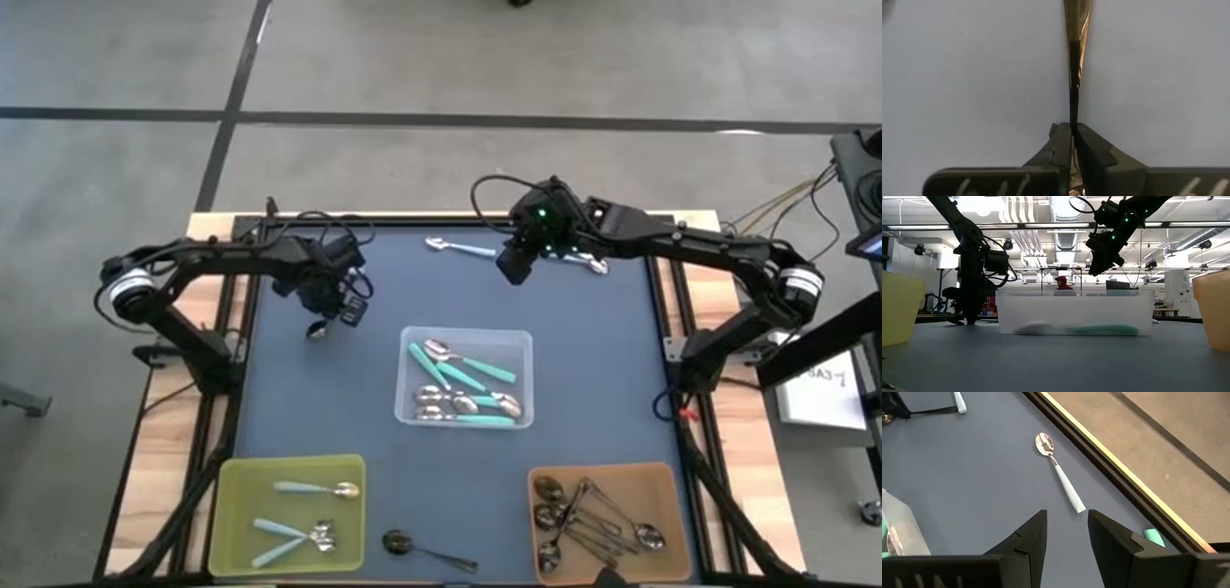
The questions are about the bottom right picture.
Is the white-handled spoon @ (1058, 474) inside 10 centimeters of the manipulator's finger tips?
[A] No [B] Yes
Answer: A
